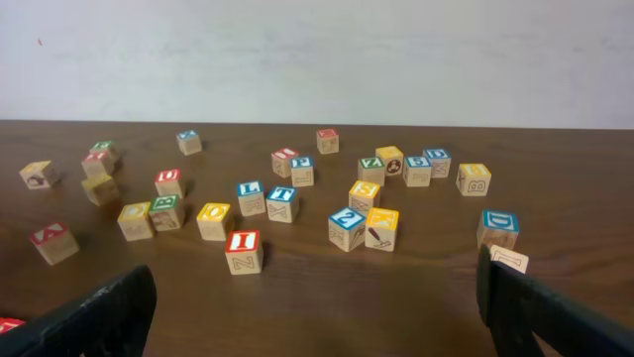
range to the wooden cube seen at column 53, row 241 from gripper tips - 0.362 metres
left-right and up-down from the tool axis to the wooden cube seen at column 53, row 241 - left: 0.273 metres; down: 0.128 metres
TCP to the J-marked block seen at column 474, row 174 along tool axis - 0.295 metres
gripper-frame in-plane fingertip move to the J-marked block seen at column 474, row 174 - right: 0.197 metres; down: 0.091 metres
